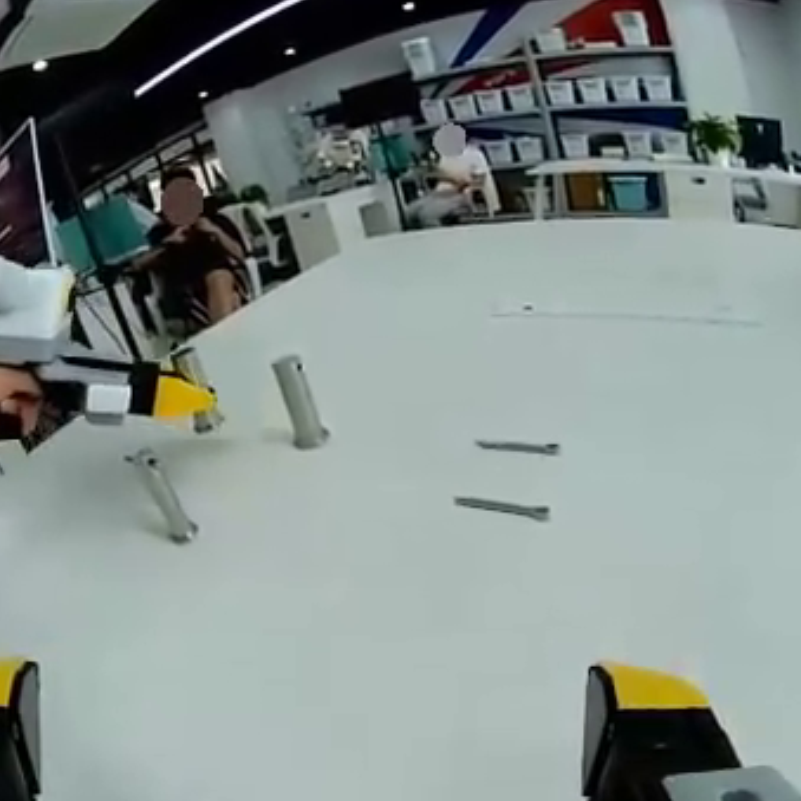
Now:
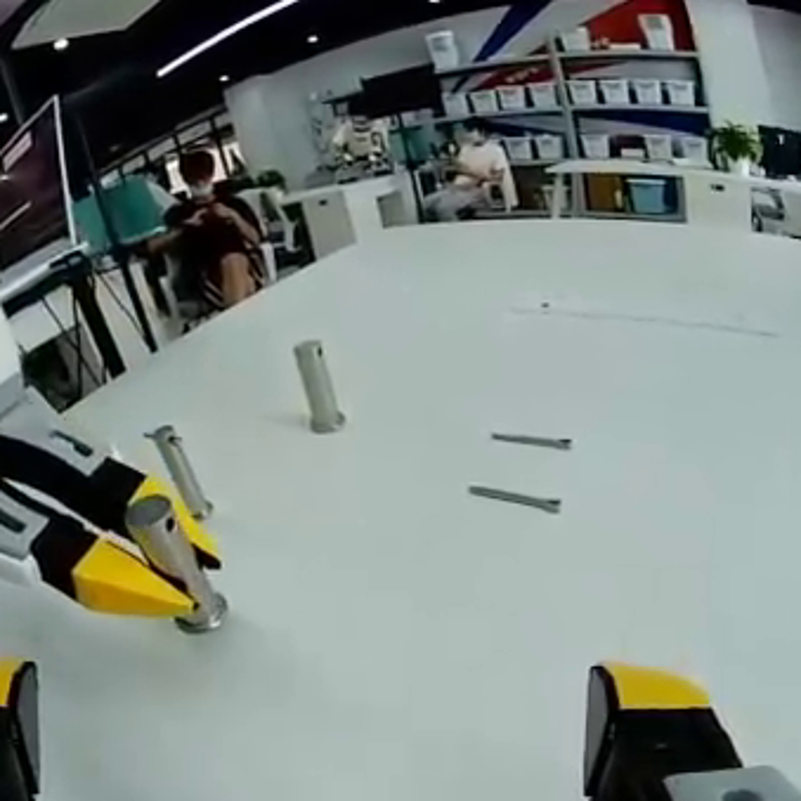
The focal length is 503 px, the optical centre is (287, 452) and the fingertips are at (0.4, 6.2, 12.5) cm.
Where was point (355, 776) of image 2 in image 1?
[349, 788]
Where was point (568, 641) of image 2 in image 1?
[560, 648]
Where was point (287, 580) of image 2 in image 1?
[274, 594]
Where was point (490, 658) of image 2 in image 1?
[481, 669]
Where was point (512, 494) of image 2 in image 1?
[499, 503]
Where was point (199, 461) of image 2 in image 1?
[181, 483]
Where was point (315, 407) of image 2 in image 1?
[297, 423]
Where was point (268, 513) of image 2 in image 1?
[254, 529]
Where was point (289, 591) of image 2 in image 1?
[276, 607]
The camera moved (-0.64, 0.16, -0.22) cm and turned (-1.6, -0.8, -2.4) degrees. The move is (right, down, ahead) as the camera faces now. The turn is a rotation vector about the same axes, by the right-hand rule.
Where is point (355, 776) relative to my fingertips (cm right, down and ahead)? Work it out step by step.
In image 1: (349, 788)
Lens distortion: too large to triangulate
Depth ≈ 15.0 cm
Right of the camera ≈ 2.4 cm
Down from the camera ≈ 11.5 cm
From the fingertips = (right, down, depth) - fingertips = (2.4, 11.5, 15.0) - (0.4, 6.2, 12.5) = (2.0, 5.3, 2.5) cm
Between the fingers? no
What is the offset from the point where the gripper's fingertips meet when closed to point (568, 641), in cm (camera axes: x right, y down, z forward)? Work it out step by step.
In image 1: (560, 648)
Lens distortion: too large to triangulate
Depth ≈ 16.8 cm
Right of the camera ≈ 11.2 cm
Down from the camera ≈ 7.6 cm
From the fingertips = (right, down, depth) - fingertips = (11.2, 7.6, 16.8) - (0.4, 6.2, 12.5) = (10.8, 1.4, 4.3) cm
Between the fingers? no
